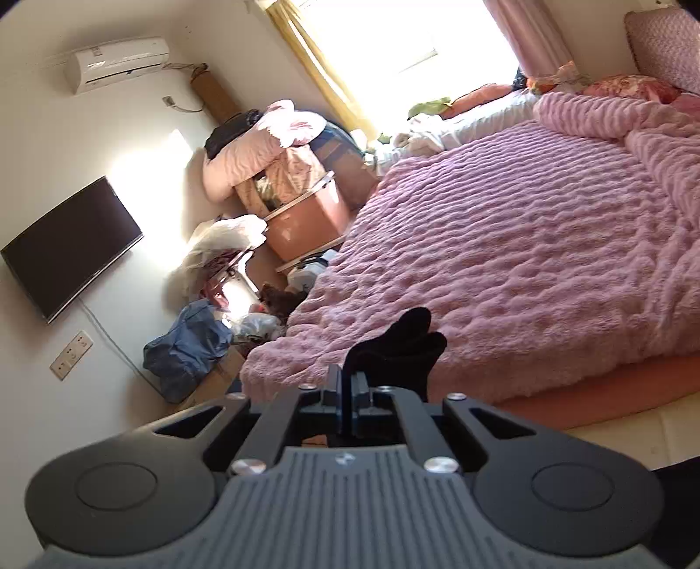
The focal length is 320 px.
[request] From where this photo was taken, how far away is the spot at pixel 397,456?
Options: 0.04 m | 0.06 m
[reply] 0.06 m
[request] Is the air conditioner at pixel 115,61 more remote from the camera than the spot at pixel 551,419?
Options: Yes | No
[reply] Yes
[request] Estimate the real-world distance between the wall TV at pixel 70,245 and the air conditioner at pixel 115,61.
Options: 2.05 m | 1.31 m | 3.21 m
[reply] 1.31 m
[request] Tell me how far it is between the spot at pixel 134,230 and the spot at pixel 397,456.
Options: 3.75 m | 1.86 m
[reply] 1.86 m
